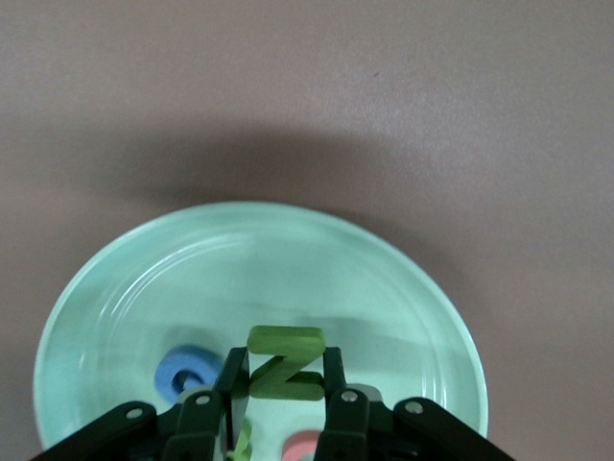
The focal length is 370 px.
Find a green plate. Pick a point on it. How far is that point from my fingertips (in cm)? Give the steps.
Where the fingertips would meet: at (284, 367), depth ≈ 16.4 cm
Green plate: at (205, 273), depth ≈ 16.9 cm
Ahead = object depth - fingertip depth = 16.9 - 16.4 = 0.5 cm
Right of the fingertips ≈ -3.6 cm
Down from the fingertips ≈ -4.1 cm
Straight-line distance = √(ahead² + right² + down²) = √(0.5² + (-3.6)² + (-4.1)²) = 5.5 cm
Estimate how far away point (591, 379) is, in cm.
17.2
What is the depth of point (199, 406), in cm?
11.2
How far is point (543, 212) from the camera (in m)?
0.157
